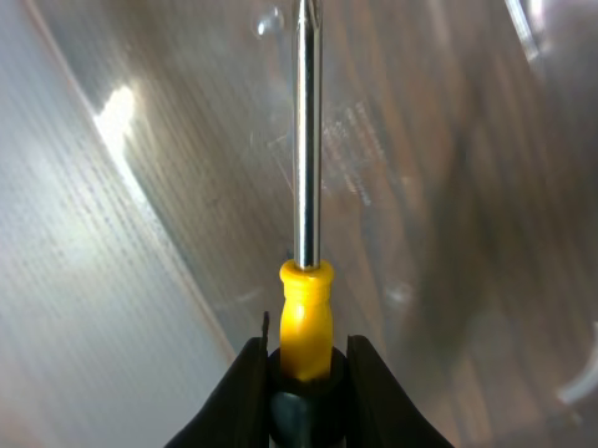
(1) Report the depth value at point (497,156). Use metres. Reply in plain English.
Solution: About 0.157 m from the camera.
(2) i need the depth for point (482,163)
Use metres. Reply in plain English.
Solution: The camera is 0.158 m from point (482,163).
(3) What's the depth of point (403,259) in this frame? Use metres. Reply in plain English.
Solution: 0.169 m, roughly.
(4) Tell me how far into the scene point (336,227) sits, measured from the camera. Use metres. Reply in plain English.
Solution: Around 0.168 m.
(5) i need the depth for point (515,203)
Use metres. Reply in plain English.
Solution: Maybe 0.160 m.
(6) Would you say point (415,319) lies more than 0.08 m from where the camera is? Yes or no?
Solution: Yes
